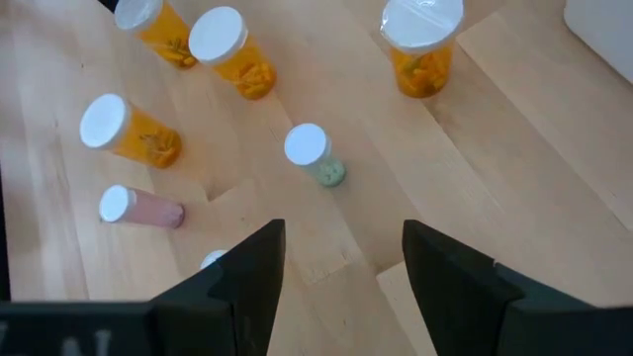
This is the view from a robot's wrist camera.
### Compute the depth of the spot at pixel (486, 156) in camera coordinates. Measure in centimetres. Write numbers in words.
twenty-one centimetres

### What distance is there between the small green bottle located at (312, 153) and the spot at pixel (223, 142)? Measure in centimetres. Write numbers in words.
thirteen centimetres

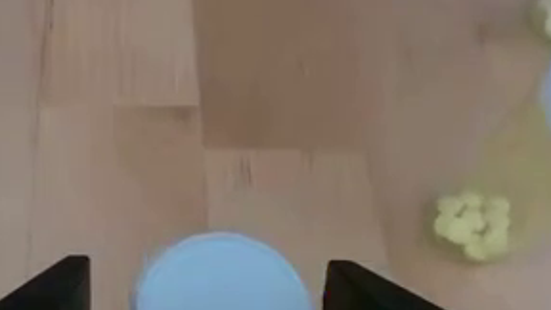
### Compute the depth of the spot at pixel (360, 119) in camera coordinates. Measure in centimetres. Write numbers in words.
nineteen centimetres

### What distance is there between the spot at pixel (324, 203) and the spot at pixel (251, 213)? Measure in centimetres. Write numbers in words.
two centimetres

